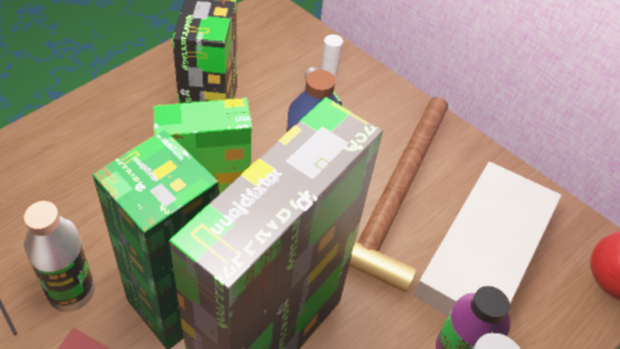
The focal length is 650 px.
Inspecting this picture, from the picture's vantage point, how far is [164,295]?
0.579 meters

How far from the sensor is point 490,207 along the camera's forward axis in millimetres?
768

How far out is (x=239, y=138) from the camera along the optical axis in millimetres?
624

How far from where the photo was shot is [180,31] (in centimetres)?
72.4

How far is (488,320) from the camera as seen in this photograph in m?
0.615

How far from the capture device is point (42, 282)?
0.633 m

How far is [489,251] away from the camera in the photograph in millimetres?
733

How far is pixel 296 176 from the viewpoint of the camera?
0.465 meters

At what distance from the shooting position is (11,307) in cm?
67.3
